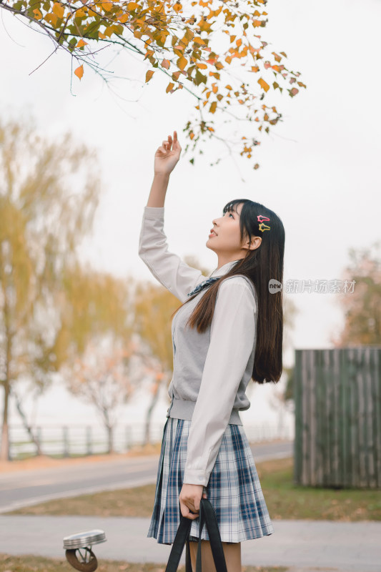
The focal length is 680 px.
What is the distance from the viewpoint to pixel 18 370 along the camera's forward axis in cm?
1889

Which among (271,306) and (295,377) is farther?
(295,377)

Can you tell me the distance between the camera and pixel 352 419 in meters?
9.92

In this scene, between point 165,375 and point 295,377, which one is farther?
point 165,375

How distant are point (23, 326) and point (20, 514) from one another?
10783 mm

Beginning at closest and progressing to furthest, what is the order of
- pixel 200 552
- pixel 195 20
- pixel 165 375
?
pixel 200 552
pixel 195 20
pixel 165 375

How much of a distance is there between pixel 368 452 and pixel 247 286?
315 inches

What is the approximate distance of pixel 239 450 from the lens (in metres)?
2.50

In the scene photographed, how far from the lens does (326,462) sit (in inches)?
389

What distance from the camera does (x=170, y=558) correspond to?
227 cm

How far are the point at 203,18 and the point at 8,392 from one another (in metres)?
16.7

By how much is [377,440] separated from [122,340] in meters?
15.8

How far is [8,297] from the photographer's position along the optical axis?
18359 millimetres

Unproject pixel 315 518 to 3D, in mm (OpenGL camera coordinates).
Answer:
(1384, -2567, -7566)

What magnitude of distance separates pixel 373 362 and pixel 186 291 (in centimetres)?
742

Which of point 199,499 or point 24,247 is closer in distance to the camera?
point 199,499

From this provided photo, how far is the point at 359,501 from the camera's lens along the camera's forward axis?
8.72 m

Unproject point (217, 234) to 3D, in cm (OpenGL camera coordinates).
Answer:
(11, 21, -276)

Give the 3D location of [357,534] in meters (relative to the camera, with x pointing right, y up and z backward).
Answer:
(1.60, -2.38, -6.54)

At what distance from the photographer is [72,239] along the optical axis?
1919cm

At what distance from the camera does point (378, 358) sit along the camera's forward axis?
9930mm

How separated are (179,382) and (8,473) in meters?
15.0

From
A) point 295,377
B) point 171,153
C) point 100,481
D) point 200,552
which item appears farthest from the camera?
point 100,481
